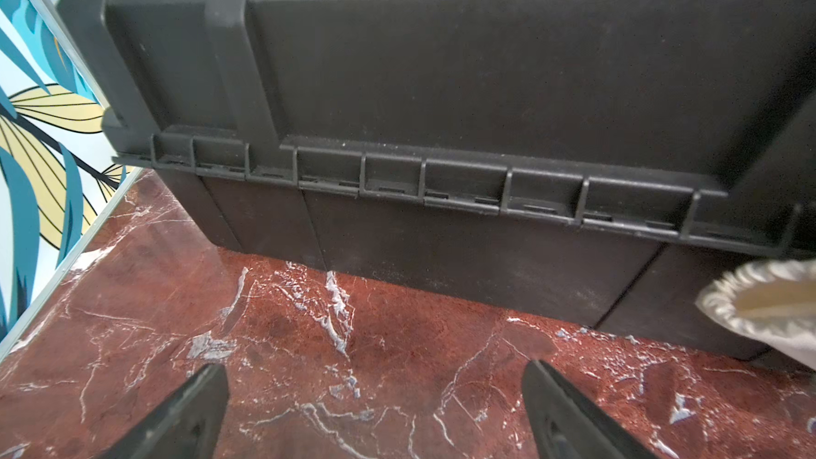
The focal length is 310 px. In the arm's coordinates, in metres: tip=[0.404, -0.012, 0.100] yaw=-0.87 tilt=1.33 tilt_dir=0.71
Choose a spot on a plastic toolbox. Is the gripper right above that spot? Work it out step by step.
Plastic toolbox: pixel (406, 104)
Going straight down, the gripper lands at: (383, 452)
Gap right in the image ≈ 0.015 m
Gap up in the image ≈ 0.072 m
Image right, in the arm's axes = (cos(yaw), sin(yaw)) = (cos(-0.87), sin(-0.87)) = (0.645, -0.764)
Image up, in the arm's axes = (-sin(yaw), cos(yaw)) = (0.764, 0.645)
Move = gap right * image right + gap up * image up = 0.015 * (0.645, -0.764) + 0.072 * (0.764, 0.645) = (0.065, 0.035) m
Goal = tip + move = (0.404, -0.012) + (0.065, 0.035) = (0.469, 0.023) m
Length of the move = sqrt(0.065^2 + 0.035^2) = 0.074 m
Lined up (within 0.02 m)? 0.074 >= 0.02, so no
